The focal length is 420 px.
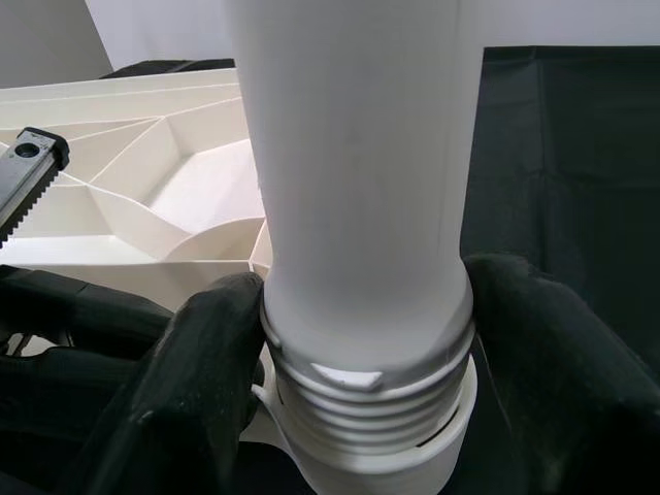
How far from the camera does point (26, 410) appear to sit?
93 millimetres

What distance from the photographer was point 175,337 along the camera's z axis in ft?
0.223

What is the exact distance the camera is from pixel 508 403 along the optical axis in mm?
76

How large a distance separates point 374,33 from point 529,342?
0.052m

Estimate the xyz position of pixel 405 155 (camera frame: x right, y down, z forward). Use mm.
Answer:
(10, -12, 57)

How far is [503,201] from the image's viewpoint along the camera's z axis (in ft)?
0.826

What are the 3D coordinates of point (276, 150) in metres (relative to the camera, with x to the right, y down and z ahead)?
(-0.008, -0.014, 0.062)

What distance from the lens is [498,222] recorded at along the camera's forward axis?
0.772 feet

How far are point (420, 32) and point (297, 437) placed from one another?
0.077 metres

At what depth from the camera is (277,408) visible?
88 mm

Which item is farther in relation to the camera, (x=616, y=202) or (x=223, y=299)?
(x=616, y=202)

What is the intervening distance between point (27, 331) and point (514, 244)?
209 mm

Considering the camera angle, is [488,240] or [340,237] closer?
[340,237]

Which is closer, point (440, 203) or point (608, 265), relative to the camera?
point (440, 203)

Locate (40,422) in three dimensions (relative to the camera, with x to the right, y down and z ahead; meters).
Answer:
(-0.065, 0.040, 0.092)

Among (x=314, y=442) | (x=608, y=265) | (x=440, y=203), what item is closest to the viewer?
(x=440, y=203)

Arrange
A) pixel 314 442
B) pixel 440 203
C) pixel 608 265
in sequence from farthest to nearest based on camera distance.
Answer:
pixel 608 265 > pixel 314 442 > pixel 440 203

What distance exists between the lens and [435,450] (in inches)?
3.22

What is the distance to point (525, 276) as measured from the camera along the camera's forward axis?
79mm

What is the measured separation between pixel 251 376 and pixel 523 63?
475mm

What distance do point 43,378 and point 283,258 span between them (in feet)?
0.218

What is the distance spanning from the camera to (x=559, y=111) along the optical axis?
34.5 centimetres

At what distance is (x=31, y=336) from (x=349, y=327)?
0.104 meters
